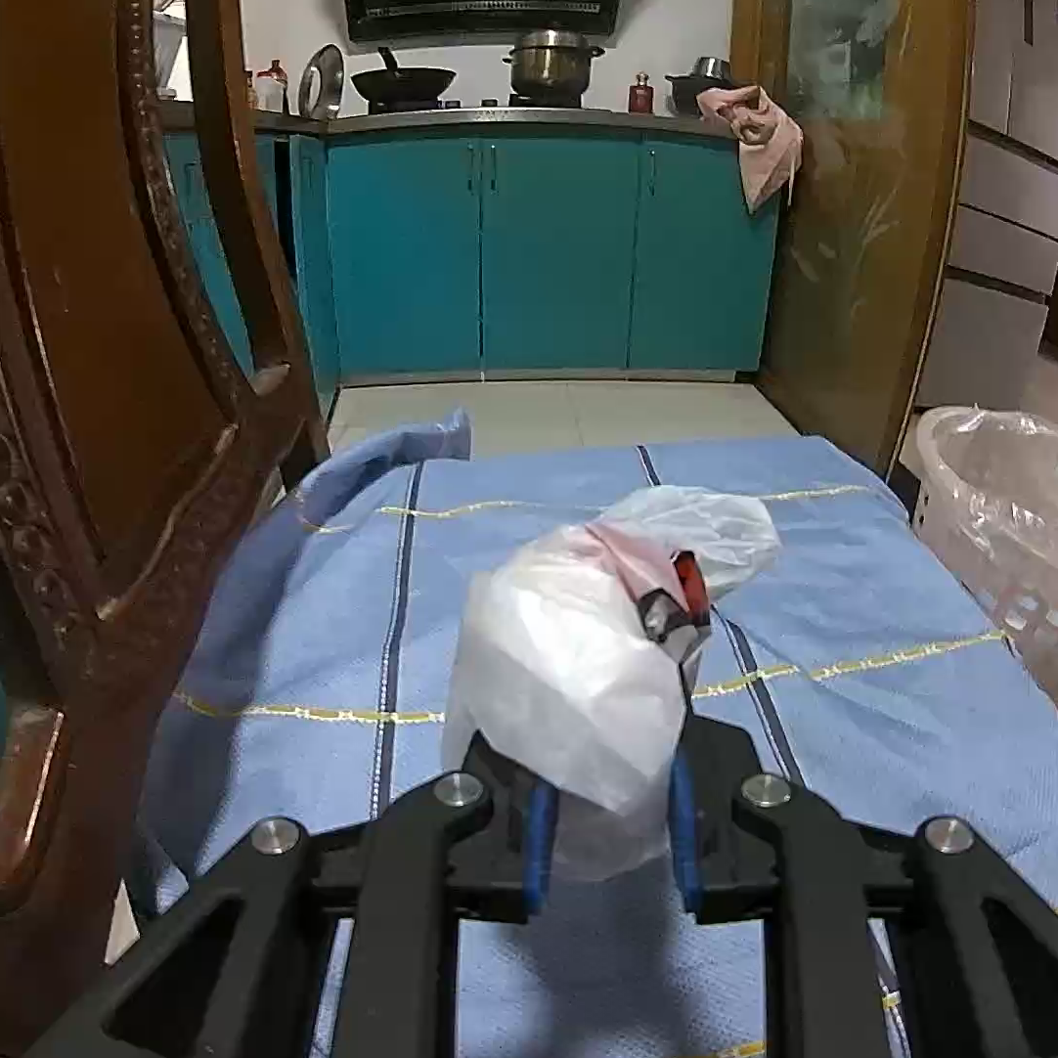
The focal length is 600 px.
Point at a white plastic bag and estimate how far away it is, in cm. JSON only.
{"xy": [563, 682], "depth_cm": 8.6}
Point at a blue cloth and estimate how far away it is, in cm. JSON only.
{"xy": [889, 694], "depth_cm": 25.6}
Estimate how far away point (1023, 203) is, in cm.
138.8
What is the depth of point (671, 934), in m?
0.170
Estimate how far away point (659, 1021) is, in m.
0.142
